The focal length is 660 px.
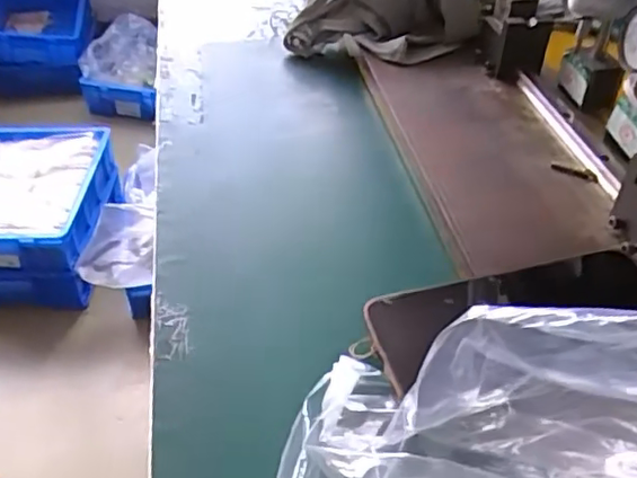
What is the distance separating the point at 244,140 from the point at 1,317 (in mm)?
1119

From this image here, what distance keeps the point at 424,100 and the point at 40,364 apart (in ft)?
3.581

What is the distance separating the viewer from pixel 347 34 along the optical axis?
0.648 meters

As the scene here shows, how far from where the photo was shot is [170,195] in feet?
1.602

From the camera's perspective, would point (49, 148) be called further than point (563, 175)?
Yes

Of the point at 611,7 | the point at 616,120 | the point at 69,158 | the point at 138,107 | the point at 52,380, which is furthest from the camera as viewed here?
the point at 138,107

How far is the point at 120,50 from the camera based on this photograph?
2096mm

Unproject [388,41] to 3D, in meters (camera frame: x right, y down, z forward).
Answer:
(0.064, -0.182, 0.611)

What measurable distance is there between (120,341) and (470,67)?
1.020 m

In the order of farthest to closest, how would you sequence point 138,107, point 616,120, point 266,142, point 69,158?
point 138,107, point 69,158, point 266,142, point 616,120

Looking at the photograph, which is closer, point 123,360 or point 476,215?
point 476,215

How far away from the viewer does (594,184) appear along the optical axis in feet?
1.540

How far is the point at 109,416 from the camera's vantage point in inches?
48.60

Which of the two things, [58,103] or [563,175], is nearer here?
[563,175]

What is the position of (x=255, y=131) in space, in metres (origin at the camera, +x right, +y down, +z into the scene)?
(-0.053, -0.090, 0.551)

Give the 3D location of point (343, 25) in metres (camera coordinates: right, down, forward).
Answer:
(0.024, -0.205, 0.636)

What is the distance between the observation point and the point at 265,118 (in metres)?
0.564

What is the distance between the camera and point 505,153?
48.5 centimetres

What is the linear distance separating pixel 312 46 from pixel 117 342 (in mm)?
915

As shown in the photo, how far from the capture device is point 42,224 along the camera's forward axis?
1363mm

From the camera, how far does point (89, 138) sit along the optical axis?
155.5cm

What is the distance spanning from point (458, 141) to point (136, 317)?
1054 millimetres

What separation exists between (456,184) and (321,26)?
0.258 m
